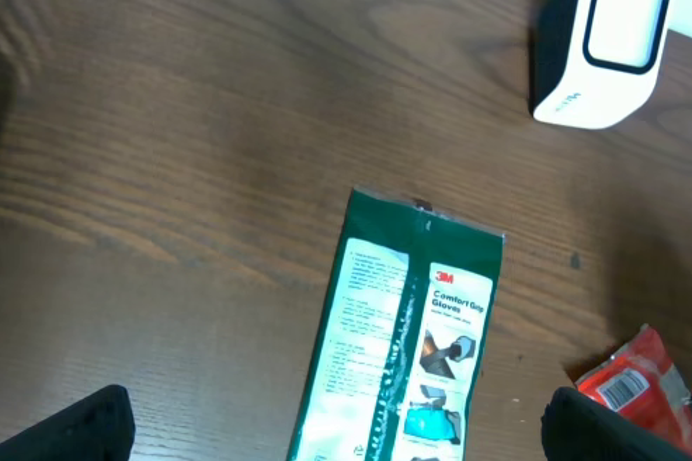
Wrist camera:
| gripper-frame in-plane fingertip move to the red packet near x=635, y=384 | right 25.7 centimeters, down 20.0 centimeters |
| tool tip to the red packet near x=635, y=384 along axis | 22.6 centimeters |
